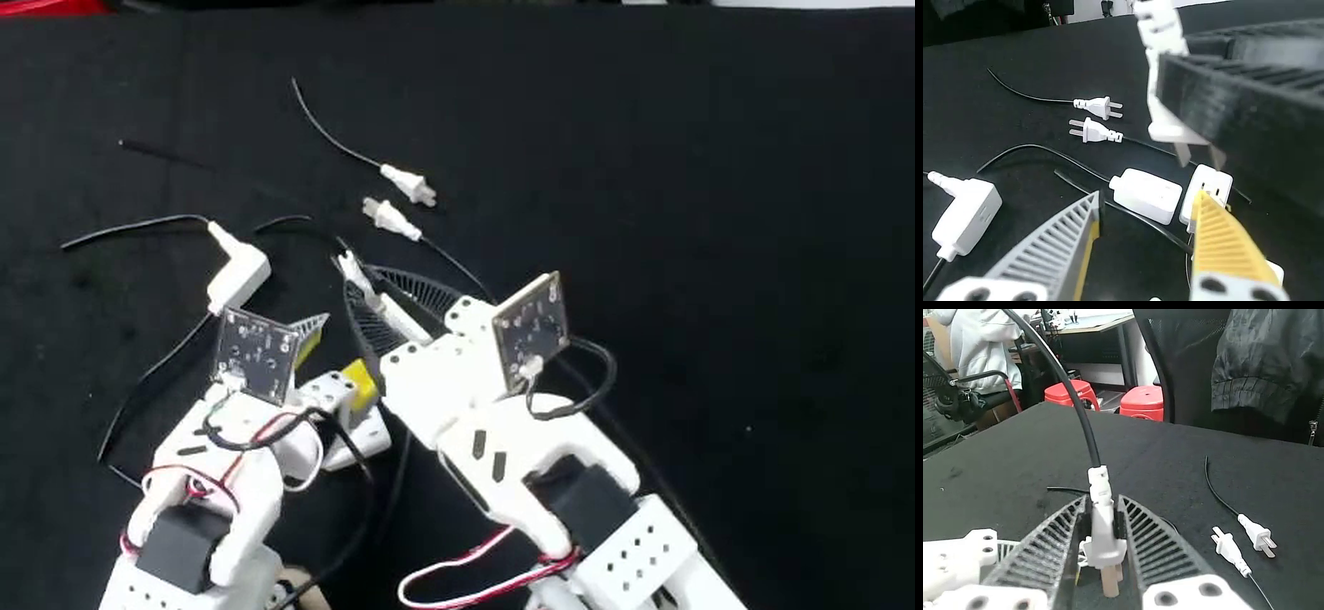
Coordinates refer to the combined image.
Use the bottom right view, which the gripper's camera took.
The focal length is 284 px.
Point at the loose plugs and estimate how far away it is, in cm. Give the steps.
Position in the image: (1229, 546)
Edges: (1215, 526), (1239, 571)
Apparent size = √((1239 - 1215)² + (571 - 526)²) = 51 px
True size ≈ 5.0 cm
Depth = focal length × true size / apparent size = 284 × 5.0 / 51 = 27.8 cm
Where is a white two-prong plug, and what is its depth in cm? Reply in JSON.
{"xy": [1102, 538], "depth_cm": 12.4}
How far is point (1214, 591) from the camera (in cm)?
7.8
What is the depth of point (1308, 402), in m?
0.420
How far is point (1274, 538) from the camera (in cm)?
27.8
